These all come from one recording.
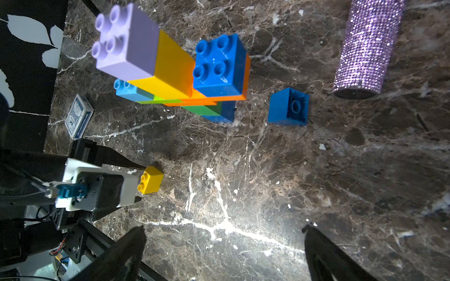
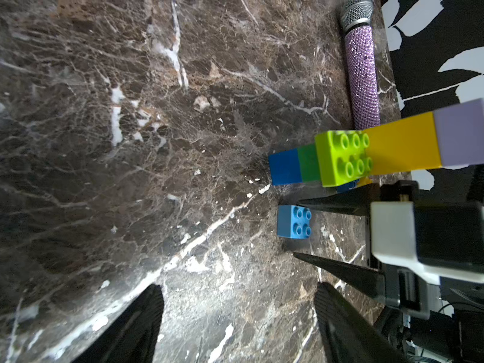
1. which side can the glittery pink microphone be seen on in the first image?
Right.
